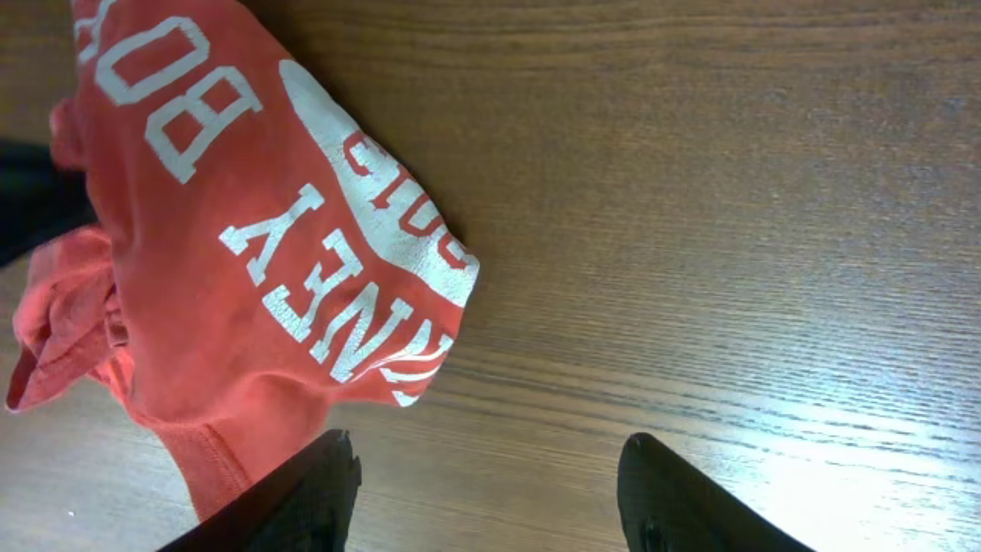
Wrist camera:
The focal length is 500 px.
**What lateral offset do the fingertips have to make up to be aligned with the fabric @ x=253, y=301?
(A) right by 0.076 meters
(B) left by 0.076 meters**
(B)

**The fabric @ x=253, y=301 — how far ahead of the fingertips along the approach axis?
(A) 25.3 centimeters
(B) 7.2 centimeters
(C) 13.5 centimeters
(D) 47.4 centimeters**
(B)

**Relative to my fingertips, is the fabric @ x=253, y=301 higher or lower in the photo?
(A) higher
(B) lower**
(A)

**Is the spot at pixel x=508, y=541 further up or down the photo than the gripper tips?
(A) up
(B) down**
(B)

